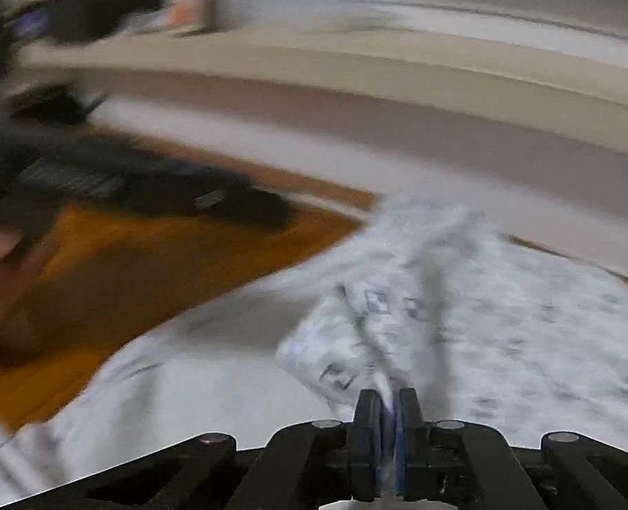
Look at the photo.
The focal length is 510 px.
Relative to the camera, pixel (32,167) sits at a depth of 17.0 cm.
Seen from the camera, pixel (206,183) lies at a depth of 18.8 cm.
Between pixel (497,368) and pixel (477,272), the one that comes first in depth is pixel (497,368).
Measured in 3D, the distance from pixel (591,153) to pixel (32,167) is 28.2 cm.
The real-world distance between pixel (477,272) and pixel (221,274) is approximately 13.9 cm.
The depth of pixel (591,153) is 26.2 cm.
Between pixel (221,274) and pixel (464,335), the one lying at greater depth is pixel (221,274).
The Euclidean distance from pixel (206,183) to pixel (497,368) measures 13.3 cm.
